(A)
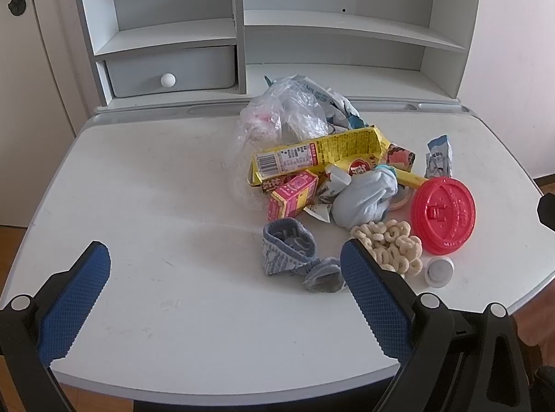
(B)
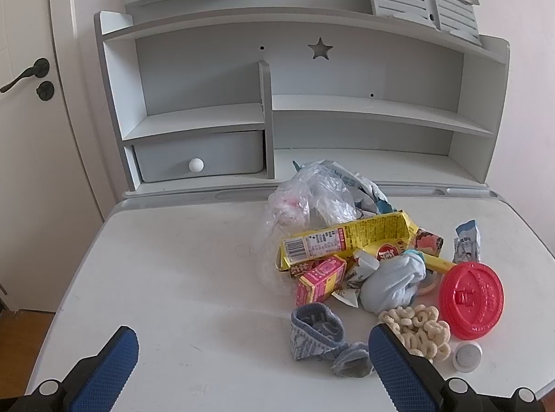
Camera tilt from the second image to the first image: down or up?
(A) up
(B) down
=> B
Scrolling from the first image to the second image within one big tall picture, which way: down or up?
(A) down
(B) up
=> B
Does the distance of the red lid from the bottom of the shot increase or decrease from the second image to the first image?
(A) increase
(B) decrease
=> A
